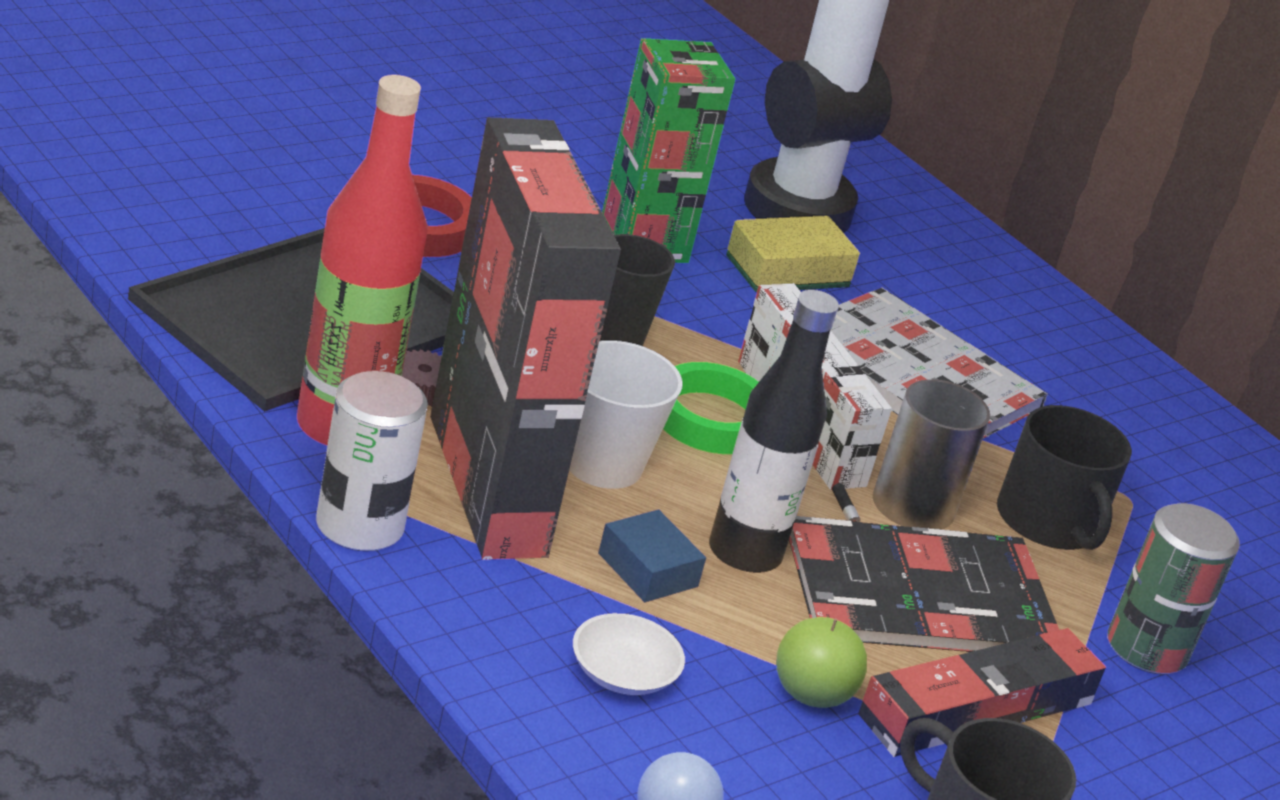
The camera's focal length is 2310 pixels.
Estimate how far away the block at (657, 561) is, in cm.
174.4
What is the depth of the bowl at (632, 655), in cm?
165.6
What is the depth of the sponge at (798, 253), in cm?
215.0
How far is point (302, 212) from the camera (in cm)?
208.7
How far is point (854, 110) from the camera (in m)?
2.180
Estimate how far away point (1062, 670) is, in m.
1.698
